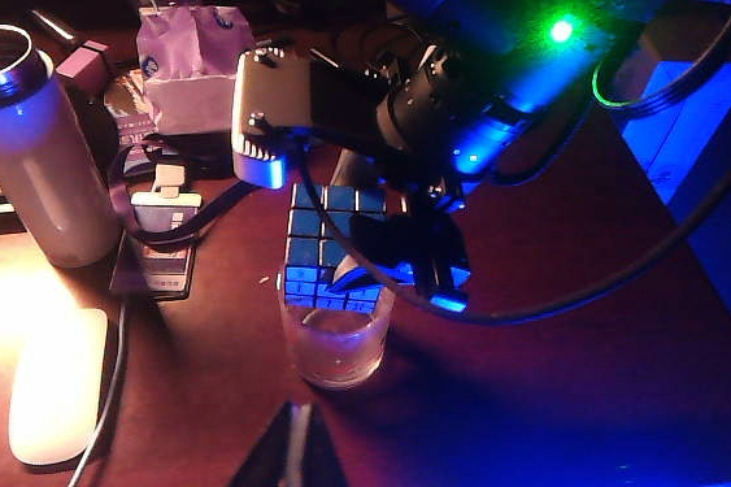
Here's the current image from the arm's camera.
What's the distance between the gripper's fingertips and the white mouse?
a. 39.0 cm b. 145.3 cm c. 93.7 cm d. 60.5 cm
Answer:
a
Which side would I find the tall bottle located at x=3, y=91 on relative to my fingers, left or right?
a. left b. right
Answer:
a
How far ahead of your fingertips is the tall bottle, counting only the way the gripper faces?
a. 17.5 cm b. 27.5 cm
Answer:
b
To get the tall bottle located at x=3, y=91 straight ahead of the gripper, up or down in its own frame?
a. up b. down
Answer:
b
